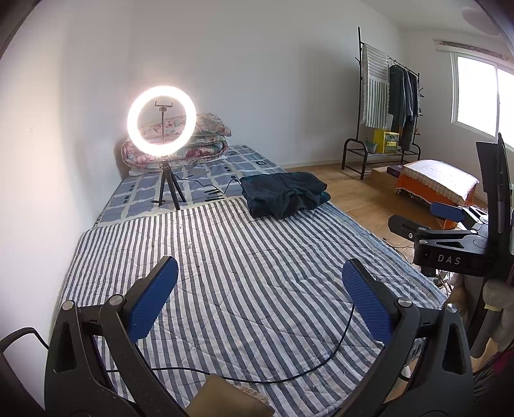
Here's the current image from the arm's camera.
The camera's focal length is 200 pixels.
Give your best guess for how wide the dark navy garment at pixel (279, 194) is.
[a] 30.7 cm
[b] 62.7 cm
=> [a]
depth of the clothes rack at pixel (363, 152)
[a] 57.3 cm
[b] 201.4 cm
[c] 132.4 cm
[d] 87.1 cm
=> [b]
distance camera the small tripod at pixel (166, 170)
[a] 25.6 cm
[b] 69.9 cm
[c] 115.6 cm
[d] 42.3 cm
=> [b]
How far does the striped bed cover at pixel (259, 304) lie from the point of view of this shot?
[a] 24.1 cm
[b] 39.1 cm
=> [b]
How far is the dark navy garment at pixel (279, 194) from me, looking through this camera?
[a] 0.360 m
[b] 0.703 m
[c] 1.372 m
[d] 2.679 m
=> [b]
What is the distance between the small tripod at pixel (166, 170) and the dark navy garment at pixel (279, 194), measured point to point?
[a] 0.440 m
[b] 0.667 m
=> [a]
